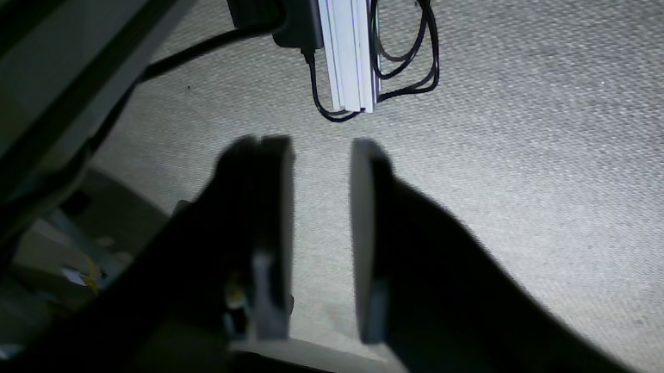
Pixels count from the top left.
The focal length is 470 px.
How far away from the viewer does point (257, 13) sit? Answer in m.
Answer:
0.600
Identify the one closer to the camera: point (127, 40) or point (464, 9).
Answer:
point (127, 40)
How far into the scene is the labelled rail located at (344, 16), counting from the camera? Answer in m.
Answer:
0.566
